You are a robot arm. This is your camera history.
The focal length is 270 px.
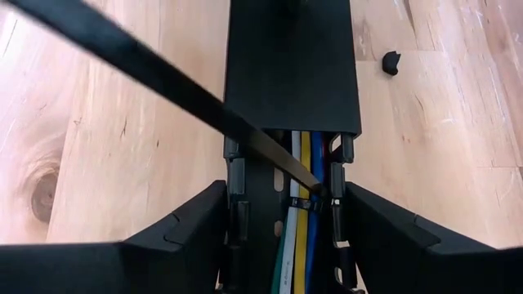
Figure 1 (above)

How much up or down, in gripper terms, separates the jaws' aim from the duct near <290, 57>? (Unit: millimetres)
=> That's 54 millimetres up, gripper frame.
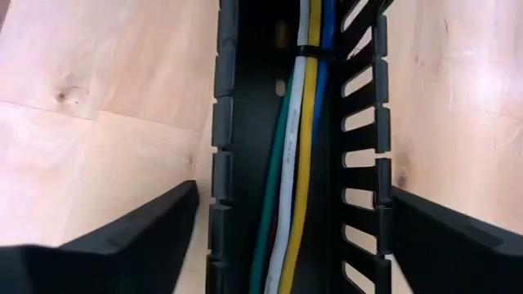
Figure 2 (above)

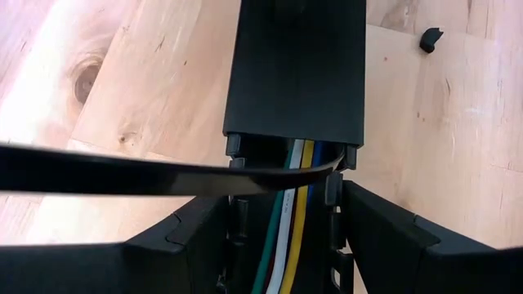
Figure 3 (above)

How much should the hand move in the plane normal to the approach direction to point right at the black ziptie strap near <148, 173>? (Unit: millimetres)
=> 29 millimetres to the left and 36 millimetres up in the tool frame.
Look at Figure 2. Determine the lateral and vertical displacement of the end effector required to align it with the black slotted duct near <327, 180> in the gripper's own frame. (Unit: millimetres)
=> 17 millimetres to the right and 4 millimetres up to line up with the black slotted duct near <327, 180>.
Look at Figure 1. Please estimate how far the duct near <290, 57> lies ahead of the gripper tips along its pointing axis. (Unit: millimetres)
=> It's 7 millimetres.
